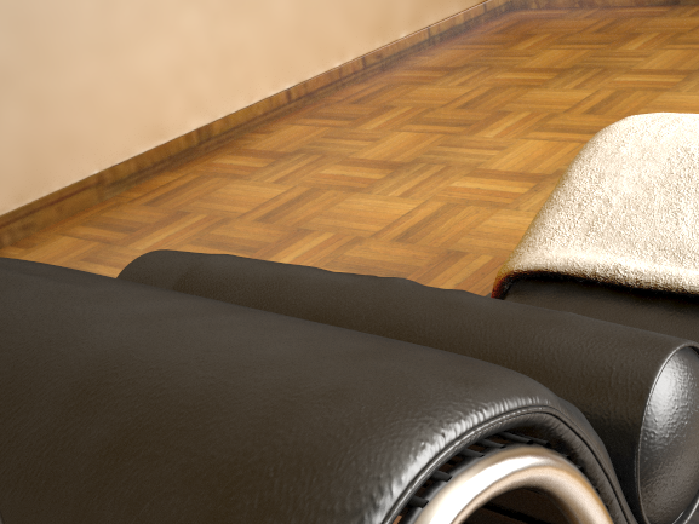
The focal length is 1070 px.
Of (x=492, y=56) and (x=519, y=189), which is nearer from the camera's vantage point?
(x=519, y=189)

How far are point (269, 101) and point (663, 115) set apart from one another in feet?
8.25

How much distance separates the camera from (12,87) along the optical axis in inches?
130

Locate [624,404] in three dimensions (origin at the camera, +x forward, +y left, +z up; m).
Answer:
(0.69, -0.17, -0.09)

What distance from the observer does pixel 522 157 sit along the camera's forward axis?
3206 millimetres

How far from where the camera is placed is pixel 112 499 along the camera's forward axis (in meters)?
0.55

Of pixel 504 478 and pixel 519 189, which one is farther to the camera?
pixel 519 189

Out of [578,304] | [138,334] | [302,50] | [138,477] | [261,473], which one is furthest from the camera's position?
[302,50]

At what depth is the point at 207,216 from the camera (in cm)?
327

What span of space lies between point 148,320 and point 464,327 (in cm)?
23

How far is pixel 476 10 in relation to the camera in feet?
16.6

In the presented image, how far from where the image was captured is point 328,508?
49 centimetres

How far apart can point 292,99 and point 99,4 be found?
950 millimetres

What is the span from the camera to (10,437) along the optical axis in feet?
2.02

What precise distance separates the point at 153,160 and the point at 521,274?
241 centimetres

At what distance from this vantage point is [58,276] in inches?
31.8

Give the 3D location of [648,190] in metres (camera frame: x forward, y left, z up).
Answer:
(1.55, -0.44, 0.10)

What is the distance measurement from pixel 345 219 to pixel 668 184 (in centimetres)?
155

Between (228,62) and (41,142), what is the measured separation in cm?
82

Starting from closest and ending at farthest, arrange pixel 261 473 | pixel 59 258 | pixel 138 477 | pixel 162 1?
pixel 261 473 < pixel 138 477 < pixel 59 258 < pixel 162 1

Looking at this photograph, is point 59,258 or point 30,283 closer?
point 30,283

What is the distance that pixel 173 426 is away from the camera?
0.56 meters

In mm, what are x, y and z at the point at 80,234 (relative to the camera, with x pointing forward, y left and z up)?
(3343, 819, 90)
